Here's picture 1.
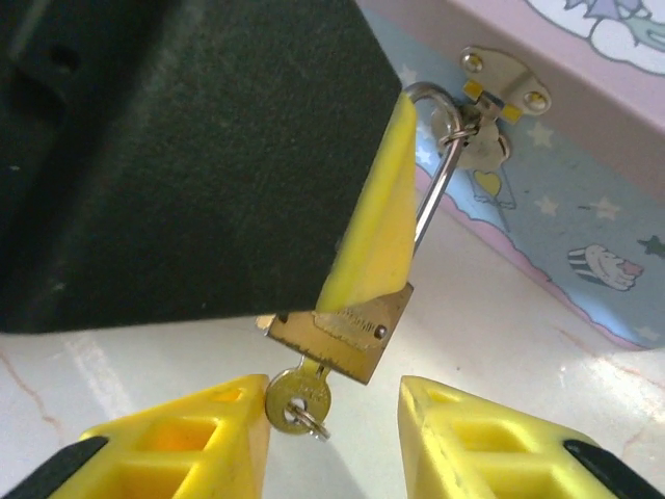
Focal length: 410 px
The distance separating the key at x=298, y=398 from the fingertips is 1 cm.
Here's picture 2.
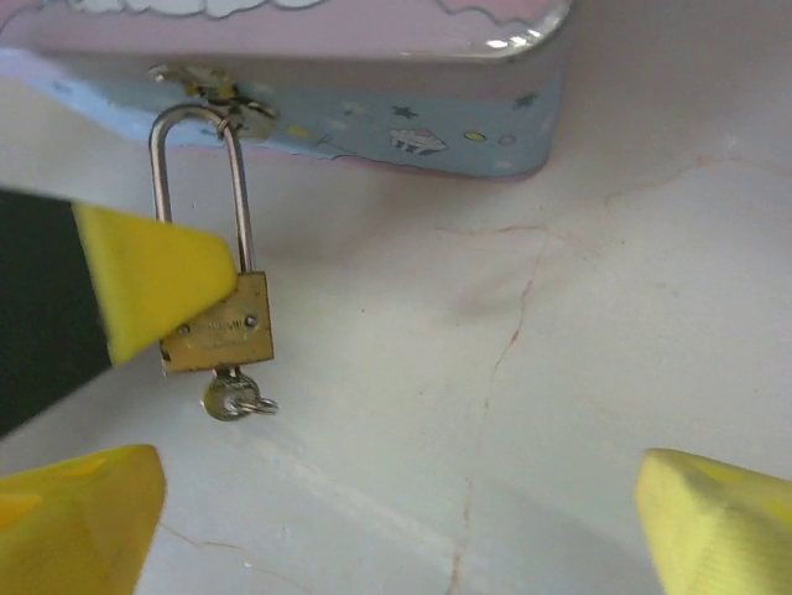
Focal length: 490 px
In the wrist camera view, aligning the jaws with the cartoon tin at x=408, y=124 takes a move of 0 cm to the right and 6 cm up.
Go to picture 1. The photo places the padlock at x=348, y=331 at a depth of 9 cm.
